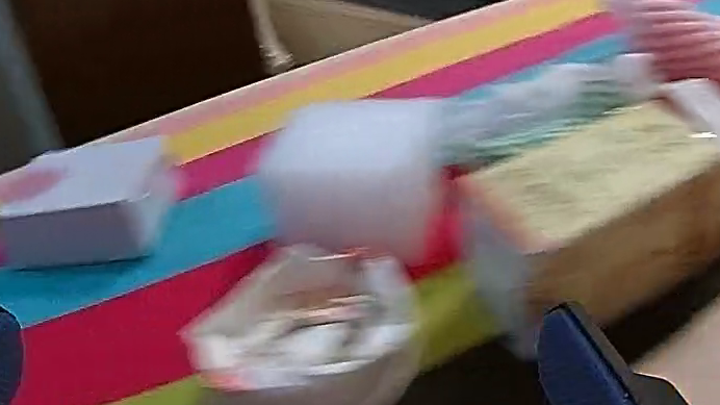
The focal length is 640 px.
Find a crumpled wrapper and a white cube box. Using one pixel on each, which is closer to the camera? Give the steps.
Crumpled wrapper: at (303, 360), depth ≈ 18.2 cm
White cube box: at (90, 209), depth ≈ 30.6 cm
Compare the depths: 18.2 < 30.6
Closer to the camera: crumpled wrapper
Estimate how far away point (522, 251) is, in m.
0.183
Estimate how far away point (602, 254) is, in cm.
18.8
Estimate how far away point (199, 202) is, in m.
0.351
